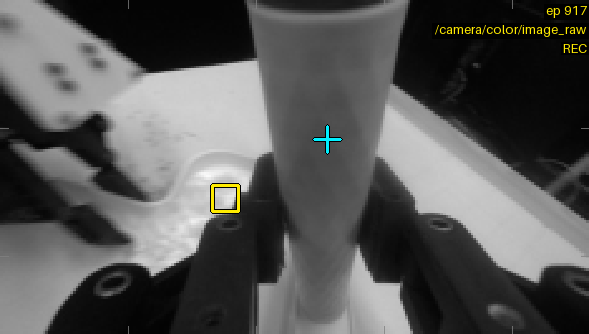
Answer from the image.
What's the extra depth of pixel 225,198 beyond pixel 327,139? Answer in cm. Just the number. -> 19.1
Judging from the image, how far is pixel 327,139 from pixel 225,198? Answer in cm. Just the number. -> 20.4
